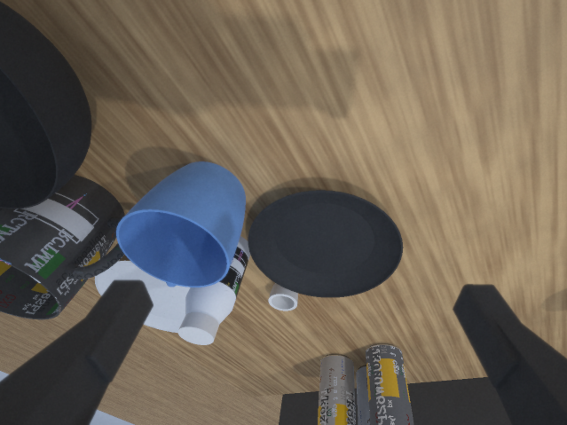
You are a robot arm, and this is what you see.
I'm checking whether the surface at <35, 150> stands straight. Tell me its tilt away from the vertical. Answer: 39°
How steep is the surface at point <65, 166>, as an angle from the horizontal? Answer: 89°
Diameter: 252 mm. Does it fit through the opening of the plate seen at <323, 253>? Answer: No
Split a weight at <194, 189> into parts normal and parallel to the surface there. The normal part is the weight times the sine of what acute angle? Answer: 3°
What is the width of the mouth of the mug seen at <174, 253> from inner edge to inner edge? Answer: 79 mm
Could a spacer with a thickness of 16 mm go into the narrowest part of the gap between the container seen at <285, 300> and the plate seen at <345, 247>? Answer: No
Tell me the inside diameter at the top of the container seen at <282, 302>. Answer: 28 mm
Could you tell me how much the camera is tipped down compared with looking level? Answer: 49°
